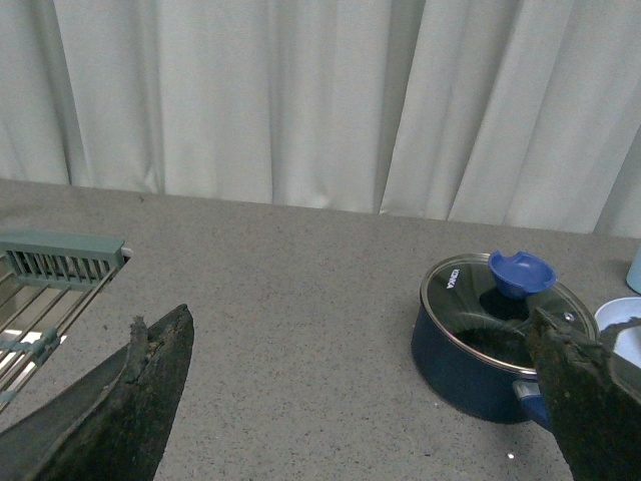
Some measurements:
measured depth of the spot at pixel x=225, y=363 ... 434mm
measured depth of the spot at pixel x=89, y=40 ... 603mm
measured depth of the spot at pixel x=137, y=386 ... 73mm
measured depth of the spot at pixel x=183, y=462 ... 343mm
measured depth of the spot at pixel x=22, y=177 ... 762mm
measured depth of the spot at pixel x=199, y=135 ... 683mm
